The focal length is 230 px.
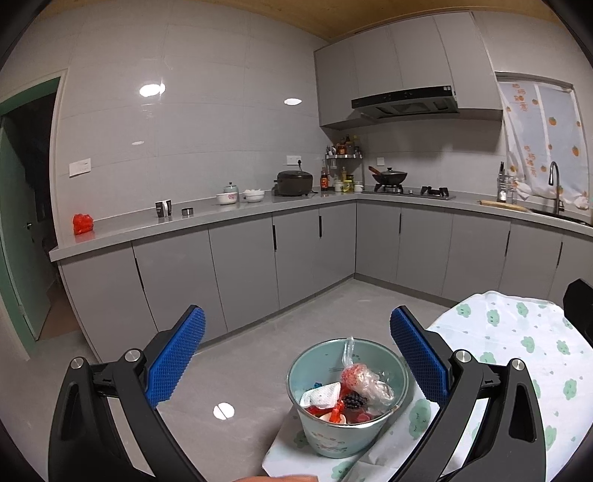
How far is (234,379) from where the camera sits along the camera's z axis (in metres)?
0.994

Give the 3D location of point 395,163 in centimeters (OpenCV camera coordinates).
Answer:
(97.0, -76.2, 203.7)

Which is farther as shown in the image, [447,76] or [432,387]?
[447,76]

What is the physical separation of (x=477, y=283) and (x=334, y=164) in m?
1.760

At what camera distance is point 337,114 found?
78.56 inches

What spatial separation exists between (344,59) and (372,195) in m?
1.456

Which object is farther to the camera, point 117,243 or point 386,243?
point 386,243

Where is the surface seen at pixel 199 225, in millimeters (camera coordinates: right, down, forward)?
(-470, -74, 1045)

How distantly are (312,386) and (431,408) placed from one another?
281 mm

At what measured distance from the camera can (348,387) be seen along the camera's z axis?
36.4 centimetres

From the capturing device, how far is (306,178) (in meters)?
1.706

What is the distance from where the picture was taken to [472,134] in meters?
1.387

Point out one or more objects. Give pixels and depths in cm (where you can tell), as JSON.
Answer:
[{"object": "bin", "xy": [347, 428], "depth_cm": 24.5}, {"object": "worktop", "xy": [521, 334]}]

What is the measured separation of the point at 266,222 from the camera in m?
1.307

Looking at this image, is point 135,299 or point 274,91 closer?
point 135,299

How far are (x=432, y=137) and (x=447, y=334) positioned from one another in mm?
1956

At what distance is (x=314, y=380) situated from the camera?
17.52 inches

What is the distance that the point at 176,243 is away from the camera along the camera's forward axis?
978 mm
